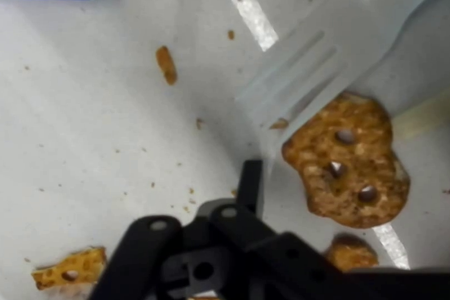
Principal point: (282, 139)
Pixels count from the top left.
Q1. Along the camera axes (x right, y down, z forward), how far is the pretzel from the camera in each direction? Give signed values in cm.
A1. 2.7, 0.7, 15.6

